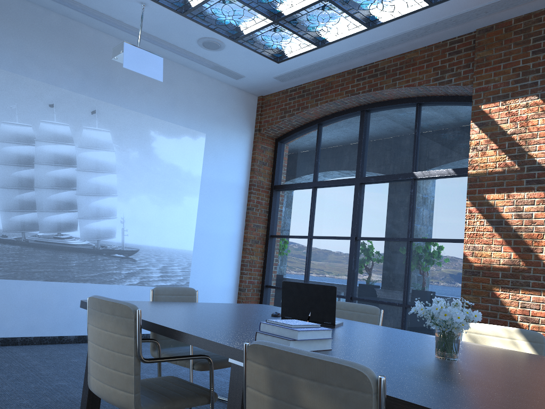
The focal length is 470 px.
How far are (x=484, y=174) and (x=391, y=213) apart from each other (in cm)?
152

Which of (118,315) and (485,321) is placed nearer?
(118,315)

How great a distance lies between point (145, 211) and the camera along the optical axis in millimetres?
6546

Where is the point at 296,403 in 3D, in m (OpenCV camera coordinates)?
(0.08, 0.57, 1.48)

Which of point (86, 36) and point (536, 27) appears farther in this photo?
point (86, 36)

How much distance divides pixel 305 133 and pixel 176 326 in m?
5.63

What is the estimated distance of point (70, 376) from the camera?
14.3ft

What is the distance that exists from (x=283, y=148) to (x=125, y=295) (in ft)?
11.6

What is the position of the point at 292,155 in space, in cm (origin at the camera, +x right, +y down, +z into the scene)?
(34, -113, 783)

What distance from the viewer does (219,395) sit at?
4.18 metres

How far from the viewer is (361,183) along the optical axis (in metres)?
6.67

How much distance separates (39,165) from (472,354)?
5123 millimetres

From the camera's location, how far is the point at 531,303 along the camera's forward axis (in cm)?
444

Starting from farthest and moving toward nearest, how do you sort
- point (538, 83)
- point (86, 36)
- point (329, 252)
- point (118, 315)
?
point (329, 252), point (86, 36), point (538, 83), point (118, 315)

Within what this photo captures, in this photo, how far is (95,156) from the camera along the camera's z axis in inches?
239

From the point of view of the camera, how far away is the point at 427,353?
2.44m

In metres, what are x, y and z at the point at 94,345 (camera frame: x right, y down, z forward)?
(-1.00, 0.69, 2.65)

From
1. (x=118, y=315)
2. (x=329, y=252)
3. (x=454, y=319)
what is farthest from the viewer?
(x=329, y=252)

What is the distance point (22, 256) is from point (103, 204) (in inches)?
45.3

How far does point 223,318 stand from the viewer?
3.10 m

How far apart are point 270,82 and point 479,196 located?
147 inches

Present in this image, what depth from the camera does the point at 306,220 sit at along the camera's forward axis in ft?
24.3

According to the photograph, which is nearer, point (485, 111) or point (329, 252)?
point (485, 111)
